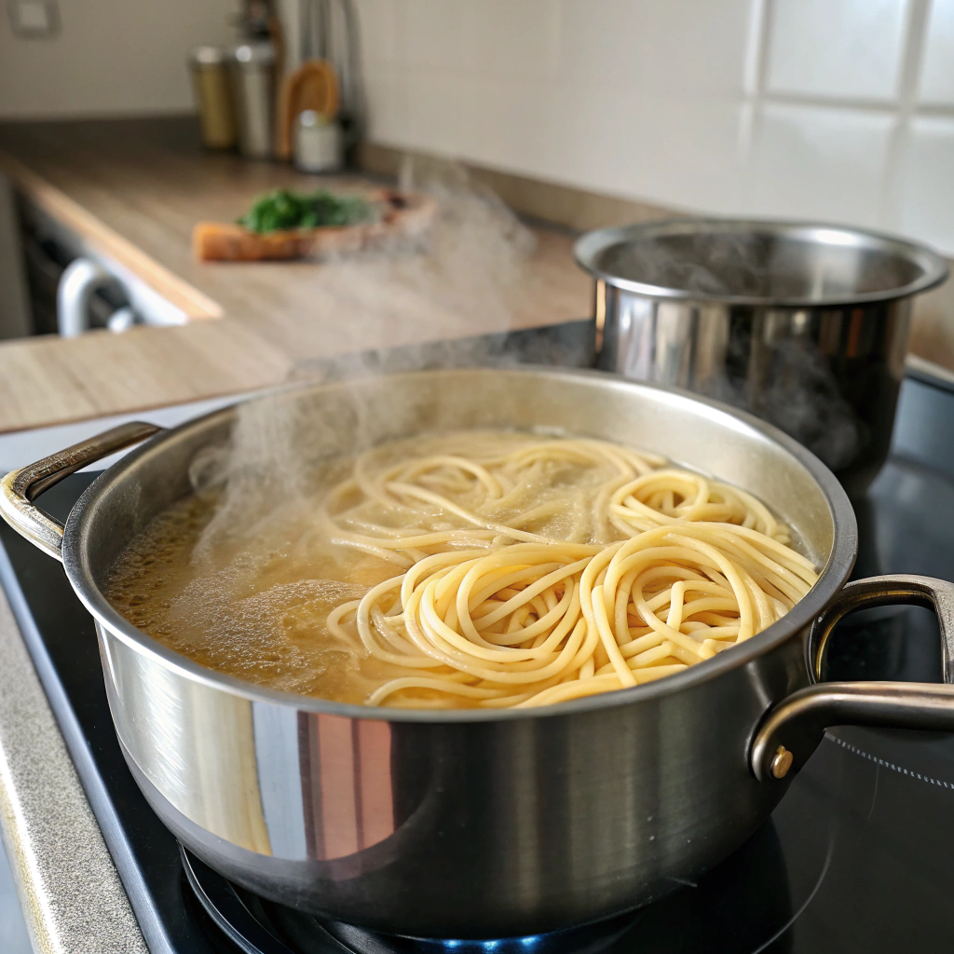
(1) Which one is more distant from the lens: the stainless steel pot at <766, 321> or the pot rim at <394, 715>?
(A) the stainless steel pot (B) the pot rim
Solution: (A) the stainless steel pot
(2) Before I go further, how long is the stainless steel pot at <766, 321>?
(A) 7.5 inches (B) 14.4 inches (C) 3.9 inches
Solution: (A) 7.5 inches
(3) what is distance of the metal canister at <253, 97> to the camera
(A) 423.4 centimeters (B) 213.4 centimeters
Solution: (B) 213.4 centimeters
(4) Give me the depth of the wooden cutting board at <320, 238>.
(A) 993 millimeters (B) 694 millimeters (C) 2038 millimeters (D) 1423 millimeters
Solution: (D) 1423 millimeters
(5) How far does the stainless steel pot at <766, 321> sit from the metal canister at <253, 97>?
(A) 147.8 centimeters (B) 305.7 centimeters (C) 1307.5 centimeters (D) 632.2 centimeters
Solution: (A) 147.8 centimeters
